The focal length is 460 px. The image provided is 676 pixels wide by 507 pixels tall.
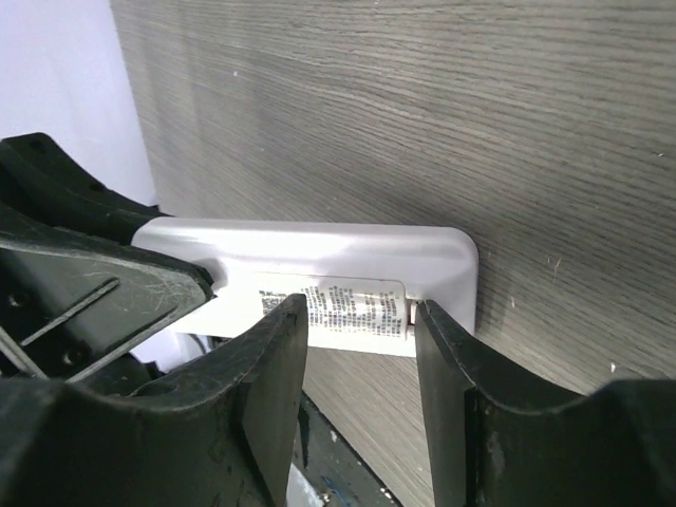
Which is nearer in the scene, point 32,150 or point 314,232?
point 314,232

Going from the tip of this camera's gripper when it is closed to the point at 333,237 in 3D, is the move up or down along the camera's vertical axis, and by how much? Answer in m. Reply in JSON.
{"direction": "up", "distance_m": 0.023}

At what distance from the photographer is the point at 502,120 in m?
0.13

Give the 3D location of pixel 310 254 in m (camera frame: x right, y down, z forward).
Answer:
(-0.009, 0.000, 0.157)

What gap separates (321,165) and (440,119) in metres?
0.08

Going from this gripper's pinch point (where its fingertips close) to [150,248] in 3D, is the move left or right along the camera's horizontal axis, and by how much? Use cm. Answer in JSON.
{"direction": "left", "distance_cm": 7.9}

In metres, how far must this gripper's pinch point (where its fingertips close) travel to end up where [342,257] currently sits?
0.02

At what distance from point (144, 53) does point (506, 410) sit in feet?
1.44

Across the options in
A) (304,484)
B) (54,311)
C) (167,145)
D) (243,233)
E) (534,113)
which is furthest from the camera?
(167,145)

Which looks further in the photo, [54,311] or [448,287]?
[54,311]

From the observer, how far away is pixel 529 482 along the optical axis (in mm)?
53

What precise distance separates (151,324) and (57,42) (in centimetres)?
45.6

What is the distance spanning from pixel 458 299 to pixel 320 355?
0.533 ft

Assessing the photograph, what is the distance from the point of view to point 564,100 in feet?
0.36

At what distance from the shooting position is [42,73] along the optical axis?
49.7 cm

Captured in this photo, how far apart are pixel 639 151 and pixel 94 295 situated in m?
0.18

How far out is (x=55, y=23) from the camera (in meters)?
0.48

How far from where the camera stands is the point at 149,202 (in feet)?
2.06

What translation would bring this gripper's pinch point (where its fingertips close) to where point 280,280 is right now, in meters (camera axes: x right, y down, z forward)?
(-0.028, -0.008, 0.012)

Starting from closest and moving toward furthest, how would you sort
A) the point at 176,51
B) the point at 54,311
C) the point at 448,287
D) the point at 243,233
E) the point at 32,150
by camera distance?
the point at 448,287 < the point at 243,233 < the point at 54,311 < the point at 32,150 < the point at 176,51

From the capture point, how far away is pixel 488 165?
0.451 ft

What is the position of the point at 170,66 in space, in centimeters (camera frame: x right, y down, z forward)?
(-12.7, -14.3, 35.6)

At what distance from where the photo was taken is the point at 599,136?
0.11m

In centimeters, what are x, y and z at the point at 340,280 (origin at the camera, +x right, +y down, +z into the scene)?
(0.1, 0.9, 15.3)

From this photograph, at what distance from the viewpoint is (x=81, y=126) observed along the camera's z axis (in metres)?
0.54

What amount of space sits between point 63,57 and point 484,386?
57.6 cm

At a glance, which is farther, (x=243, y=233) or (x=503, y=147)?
(x=243, y=233)
